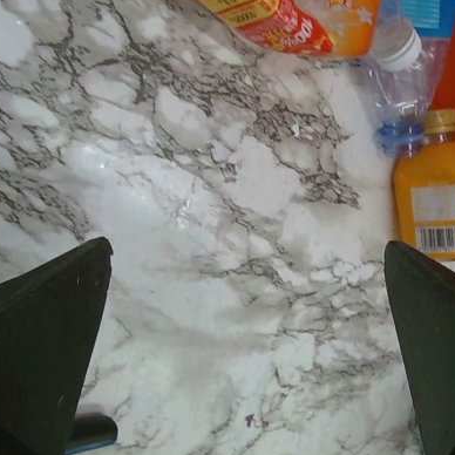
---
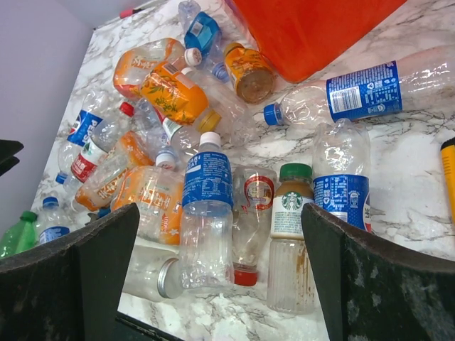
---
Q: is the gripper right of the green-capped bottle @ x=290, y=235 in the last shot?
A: no
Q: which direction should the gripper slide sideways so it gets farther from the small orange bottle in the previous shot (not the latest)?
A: left
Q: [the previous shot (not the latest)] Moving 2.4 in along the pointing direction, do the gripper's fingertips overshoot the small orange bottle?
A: no
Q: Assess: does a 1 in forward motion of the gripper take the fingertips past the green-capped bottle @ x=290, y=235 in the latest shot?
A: no
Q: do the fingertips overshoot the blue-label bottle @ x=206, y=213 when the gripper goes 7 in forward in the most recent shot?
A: yes
